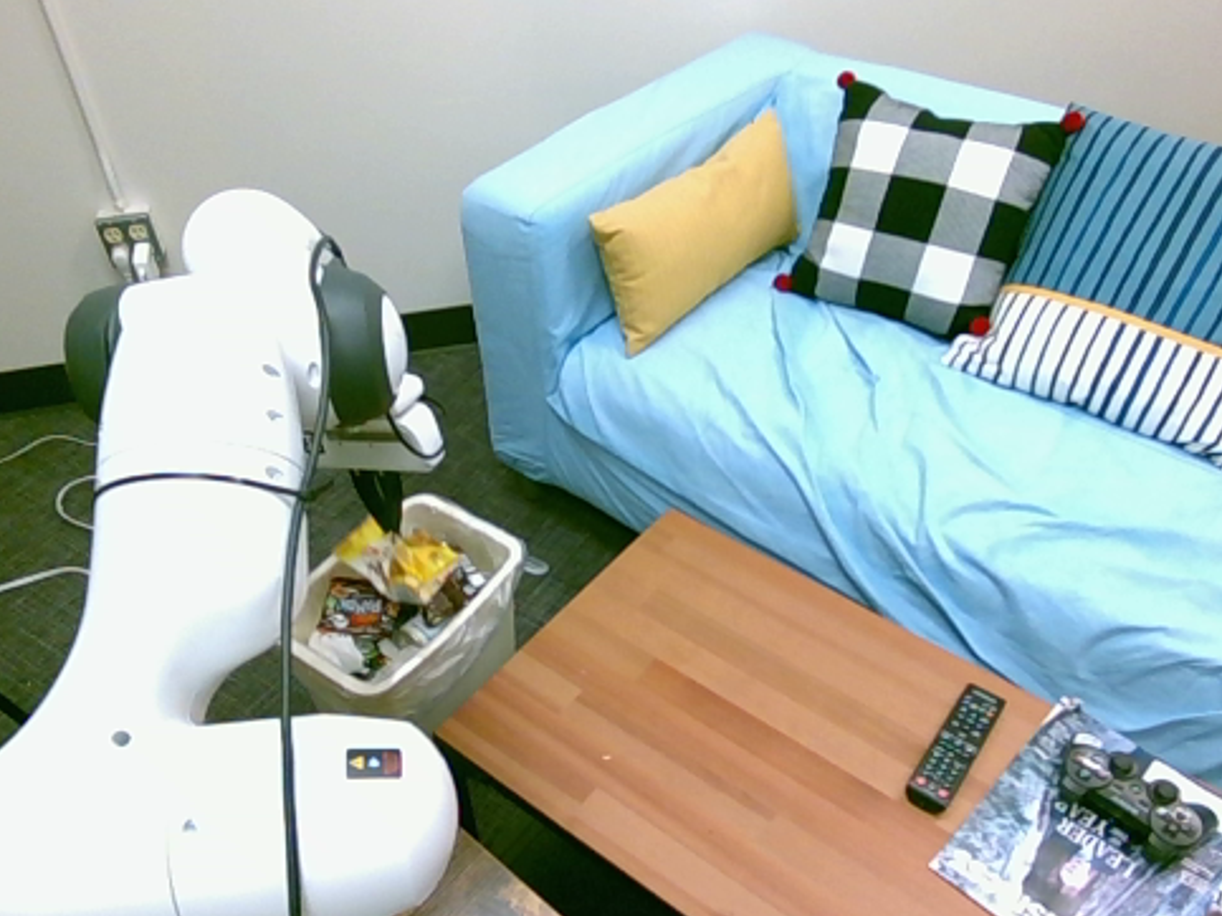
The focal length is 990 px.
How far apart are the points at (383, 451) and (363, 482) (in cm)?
7.2
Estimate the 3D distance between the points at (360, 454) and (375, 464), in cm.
2.2
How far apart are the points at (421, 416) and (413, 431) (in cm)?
2.5
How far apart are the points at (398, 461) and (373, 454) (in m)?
0.035
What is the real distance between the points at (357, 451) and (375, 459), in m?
0.025
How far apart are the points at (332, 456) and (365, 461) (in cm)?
4.8
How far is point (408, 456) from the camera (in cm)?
117.2
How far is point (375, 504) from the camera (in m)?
1.251
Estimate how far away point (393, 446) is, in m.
1.172
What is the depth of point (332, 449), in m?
1.213
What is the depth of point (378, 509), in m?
1.254
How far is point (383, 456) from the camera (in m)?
1.187
